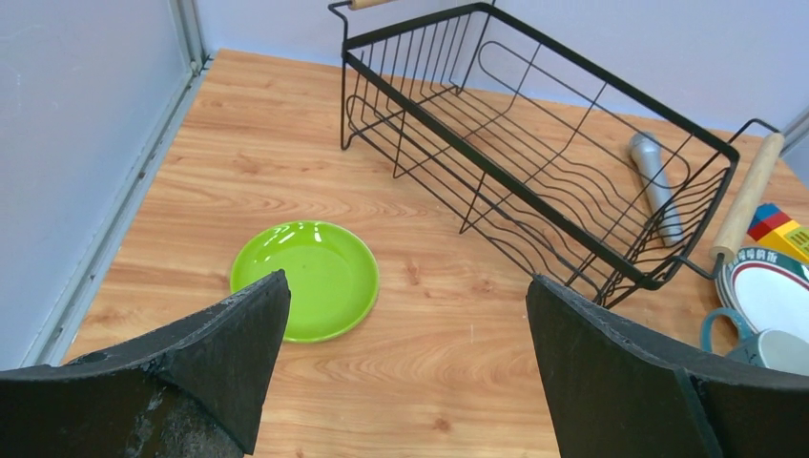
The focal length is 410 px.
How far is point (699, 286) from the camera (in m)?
0.568
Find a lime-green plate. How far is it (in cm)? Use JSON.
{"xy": [324, 258], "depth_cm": 47.1}
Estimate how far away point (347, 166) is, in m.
0.580
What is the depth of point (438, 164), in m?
0.615
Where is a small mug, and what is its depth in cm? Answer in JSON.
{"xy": [774, 350], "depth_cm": 41.0}
